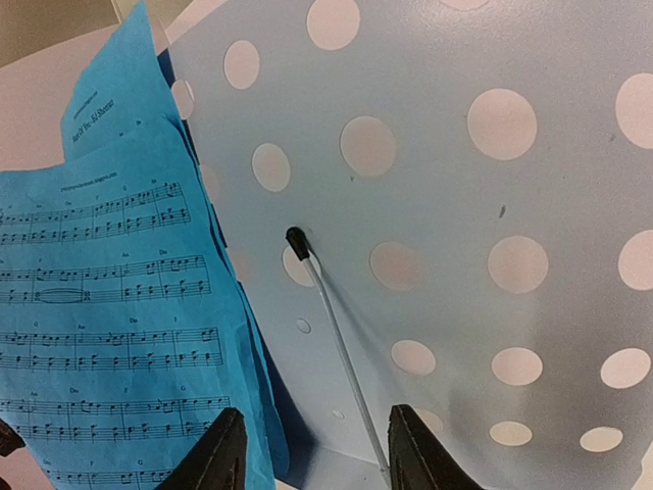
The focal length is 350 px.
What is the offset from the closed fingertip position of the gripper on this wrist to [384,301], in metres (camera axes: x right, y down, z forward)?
(0.026, -0.031, 0.039)

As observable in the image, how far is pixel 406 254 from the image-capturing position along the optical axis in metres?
0.118

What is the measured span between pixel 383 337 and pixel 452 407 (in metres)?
0.047

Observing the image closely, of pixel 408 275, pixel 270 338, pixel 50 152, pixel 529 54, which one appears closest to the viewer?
pixel 529 54

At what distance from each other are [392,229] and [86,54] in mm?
742

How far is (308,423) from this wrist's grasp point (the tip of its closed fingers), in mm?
132

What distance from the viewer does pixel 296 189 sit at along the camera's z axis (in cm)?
13.2

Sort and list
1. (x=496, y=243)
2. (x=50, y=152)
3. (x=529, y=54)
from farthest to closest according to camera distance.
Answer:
1. (x=50, y=152)
2. (x=496, y=243)
3. (x=529, y=54)

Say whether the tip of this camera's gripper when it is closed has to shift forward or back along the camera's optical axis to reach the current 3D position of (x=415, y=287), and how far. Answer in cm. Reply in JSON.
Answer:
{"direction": "forward", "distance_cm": 2.8}

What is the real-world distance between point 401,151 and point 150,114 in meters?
0.131

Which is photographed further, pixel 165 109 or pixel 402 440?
pixel 165 109

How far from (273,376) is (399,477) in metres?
0.135

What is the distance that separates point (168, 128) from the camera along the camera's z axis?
0.499ft

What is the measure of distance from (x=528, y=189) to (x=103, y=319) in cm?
21.6

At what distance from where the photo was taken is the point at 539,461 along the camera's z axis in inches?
4.75

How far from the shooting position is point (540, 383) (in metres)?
0.108

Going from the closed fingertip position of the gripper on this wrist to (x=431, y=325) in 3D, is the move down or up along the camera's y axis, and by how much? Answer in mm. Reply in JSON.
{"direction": "up", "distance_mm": 22}

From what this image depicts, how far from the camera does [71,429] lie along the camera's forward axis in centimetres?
14.4

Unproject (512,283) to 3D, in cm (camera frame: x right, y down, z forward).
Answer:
(6.2, 1.2, 10.1)

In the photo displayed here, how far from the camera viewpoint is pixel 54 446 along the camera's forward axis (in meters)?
0.135

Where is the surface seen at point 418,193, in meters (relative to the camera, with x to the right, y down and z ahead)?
(0.031, -0.016, 0.106)

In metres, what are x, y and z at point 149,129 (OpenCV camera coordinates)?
(-0.090, -0.062, 0.164)

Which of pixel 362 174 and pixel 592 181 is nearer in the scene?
pixel 592 181

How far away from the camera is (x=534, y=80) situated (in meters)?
0.073

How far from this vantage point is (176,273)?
7.54 inches

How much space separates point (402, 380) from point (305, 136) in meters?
0.110

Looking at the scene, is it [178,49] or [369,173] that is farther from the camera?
[178,49]
